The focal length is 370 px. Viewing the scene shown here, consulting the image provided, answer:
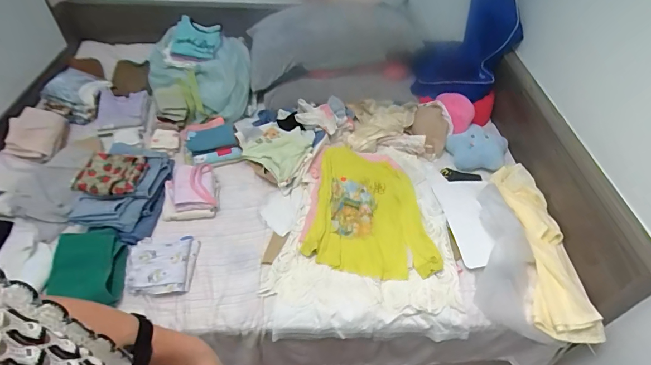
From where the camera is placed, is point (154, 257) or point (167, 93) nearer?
point (154, 257)

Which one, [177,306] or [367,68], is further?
[367,68]

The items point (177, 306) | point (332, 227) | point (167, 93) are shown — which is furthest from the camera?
point (167, 93)

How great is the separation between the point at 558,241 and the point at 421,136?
0.56 m

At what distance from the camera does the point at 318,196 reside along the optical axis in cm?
122.6

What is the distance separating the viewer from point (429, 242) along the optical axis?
1102 mm

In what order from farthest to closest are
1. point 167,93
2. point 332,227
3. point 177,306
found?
point 167,93
point 332,227
point 177,306

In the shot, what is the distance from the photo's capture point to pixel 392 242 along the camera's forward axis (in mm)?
1113

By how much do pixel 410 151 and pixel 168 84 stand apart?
969 millimetres

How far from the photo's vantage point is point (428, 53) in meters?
1.47

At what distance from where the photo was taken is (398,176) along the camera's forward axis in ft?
4.24

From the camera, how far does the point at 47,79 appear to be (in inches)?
58.12

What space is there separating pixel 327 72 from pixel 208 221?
0.77m

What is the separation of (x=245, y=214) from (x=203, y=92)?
543 millimetres

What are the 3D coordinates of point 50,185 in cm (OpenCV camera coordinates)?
(-87.1, 0.9, 118.4)

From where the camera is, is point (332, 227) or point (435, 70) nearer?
point (332, 227)

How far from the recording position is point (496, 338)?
103.9cm

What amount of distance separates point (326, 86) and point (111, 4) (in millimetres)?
966

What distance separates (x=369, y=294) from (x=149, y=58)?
4.469ft

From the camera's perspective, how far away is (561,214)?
1.09 meters

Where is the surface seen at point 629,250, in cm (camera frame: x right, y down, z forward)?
(71.8, 16.1, 87.7)

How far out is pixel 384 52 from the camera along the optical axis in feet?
5.00

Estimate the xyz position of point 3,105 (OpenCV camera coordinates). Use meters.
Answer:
(-1.218, -0.293, 1.413)
